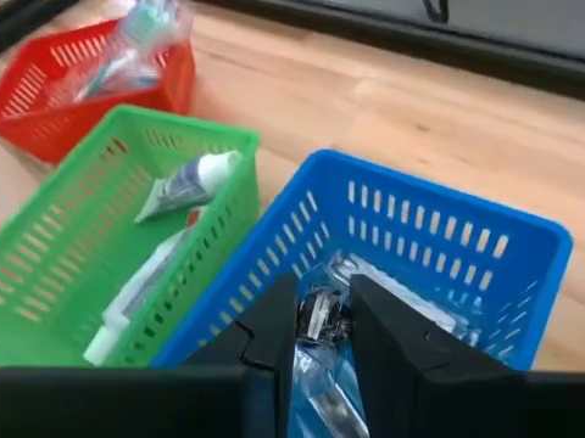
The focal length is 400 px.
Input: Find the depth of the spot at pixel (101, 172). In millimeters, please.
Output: Around 252 mm
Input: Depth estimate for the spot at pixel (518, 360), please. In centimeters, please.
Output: Around 12.8 cm
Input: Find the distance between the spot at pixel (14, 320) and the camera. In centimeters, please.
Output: Around 22.1 cm
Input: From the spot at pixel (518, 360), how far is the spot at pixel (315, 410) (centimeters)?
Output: Around 8.6 cm
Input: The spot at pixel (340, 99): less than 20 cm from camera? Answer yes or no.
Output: No
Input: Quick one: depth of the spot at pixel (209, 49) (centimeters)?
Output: Around 37.6 cm
